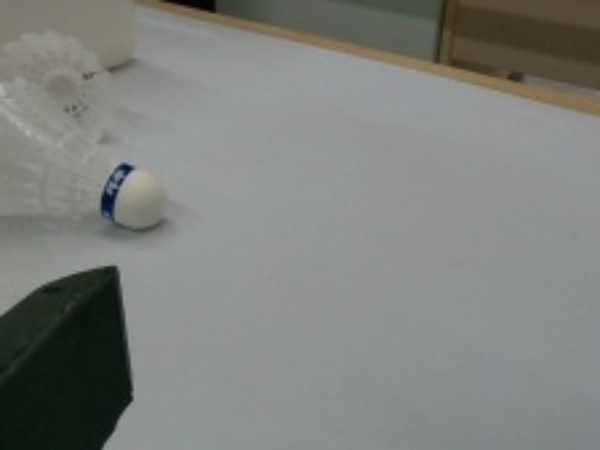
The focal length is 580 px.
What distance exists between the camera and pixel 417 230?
263 mm

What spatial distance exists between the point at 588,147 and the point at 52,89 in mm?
311

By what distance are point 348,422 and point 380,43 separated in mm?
1510

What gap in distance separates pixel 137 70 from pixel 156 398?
0.326 m

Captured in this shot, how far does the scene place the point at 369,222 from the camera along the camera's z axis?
0.269m

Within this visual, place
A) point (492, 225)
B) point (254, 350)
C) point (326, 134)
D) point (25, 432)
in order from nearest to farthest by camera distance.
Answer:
point (25, 432), point (254, 350), point (492, 225), point (326, 134)

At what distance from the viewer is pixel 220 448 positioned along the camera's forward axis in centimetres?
16.5

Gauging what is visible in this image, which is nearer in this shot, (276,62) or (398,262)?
(398,262)

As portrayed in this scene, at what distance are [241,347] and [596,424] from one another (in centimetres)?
11.6

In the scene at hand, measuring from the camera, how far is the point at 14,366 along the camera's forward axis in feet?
0.213

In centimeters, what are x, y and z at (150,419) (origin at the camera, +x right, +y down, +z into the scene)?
(-4.4, 5.9, 17.4)

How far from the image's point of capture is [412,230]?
0.263 m

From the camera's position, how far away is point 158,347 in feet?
0.656

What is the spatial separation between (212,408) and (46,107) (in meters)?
0.161

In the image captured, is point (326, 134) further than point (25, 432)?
Yes

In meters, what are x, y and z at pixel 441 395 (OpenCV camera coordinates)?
(0.045, 0.055, 0.180)

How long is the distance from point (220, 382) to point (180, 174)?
0.149 m

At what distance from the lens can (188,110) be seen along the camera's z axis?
38.6 centimetres

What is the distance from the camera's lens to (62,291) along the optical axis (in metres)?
0.082

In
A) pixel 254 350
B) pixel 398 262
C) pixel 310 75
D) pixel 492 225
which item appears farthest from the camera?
pixel 310 75

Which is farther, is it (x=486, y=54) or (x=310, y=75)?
(x=486, y=54)

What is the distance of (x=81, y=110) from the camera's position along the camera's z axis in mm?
340

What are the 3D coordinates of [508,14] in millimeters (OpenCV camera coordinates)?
(498, -503, 1374)
